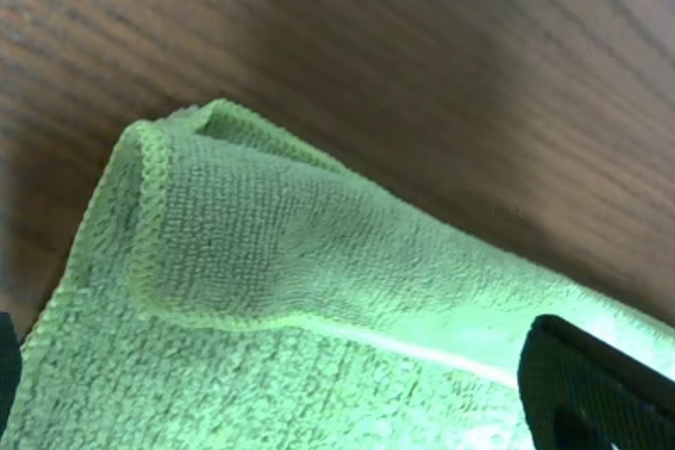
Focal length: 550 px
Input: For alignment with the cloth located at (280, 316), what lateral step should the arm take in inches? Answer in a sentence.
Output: To line the gripper up with the cloth, it needs to move 0.2 inches right.
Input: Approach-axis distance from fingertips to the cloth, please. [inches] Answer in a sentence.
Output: Along the gripper's pointing direction, the cloth lies ahead of the fingertips by 1.2 inches.
